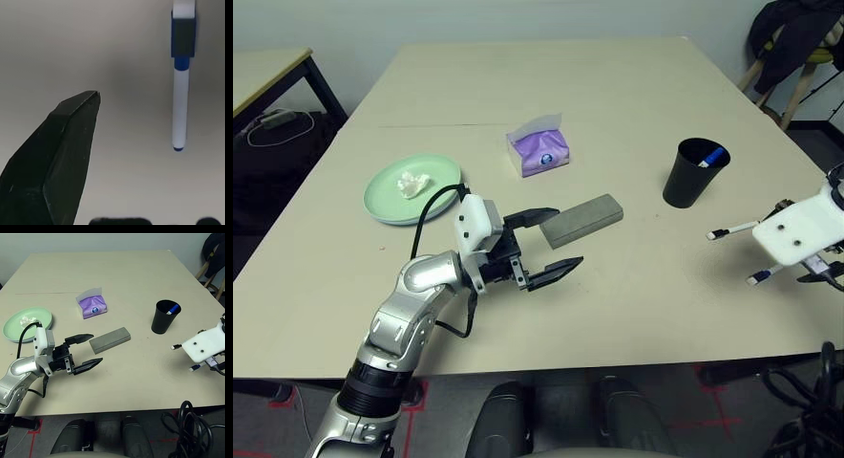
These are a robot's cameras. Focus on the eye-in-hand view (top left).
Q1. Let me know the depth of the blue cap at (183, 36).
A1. I'd estimate 164 millimeters.

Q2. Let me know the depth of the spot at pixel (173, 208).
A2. I'd estimate 281 millimeters.

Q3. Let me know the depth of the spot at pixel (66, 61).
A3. I'd estimate 190 millimeters.

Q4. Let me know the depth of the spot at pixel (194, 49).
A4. I'd estimate 168 millimeters.

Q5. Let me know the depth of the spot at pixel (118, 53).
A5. I'd estimate 182 millimeters.

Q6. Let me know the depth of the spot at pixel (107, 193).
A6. I'd estimate 275 millimeters.

